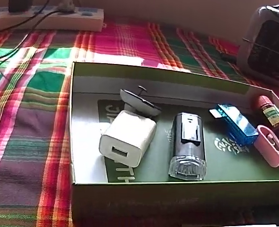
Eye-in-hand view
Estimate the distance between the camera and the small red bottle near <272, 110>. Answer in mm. 272 millimetres
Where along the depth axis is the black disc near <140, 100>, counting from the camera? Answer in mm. 219 millimetres
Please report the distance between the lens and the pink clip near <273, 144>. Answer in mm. 246 millimetres
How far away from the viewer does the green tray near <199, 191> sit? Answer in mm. 153 millimetres
